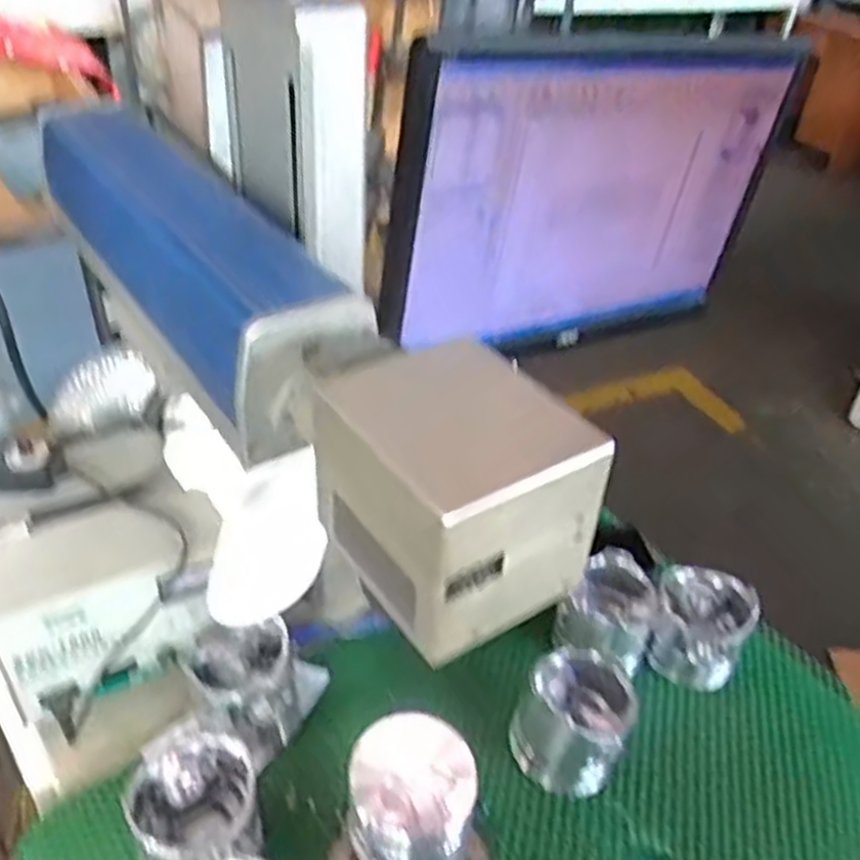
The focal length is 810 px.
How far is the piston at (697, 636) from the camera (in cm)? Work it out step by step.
Edge pixels: (703, 567), (703, 692)
Physical size ≈ 12.4 cm
Apparent size = 692 - 567 = 125 px
Depth = focal length · physical size / apparent size = 810 · 12.4 / 125 = 80.4 cm
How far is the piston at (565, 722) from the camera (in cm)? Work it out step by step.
Edge pixels: (601, 655), (543, 789)
Physical size ≈ 12.6 cm
Apparent size = √((601 - 543)² + (789 - 655)²) = 146 px
Depth = focal length · physical size / apparent size = 810 · 12.6 / 146 = 69.9 cm
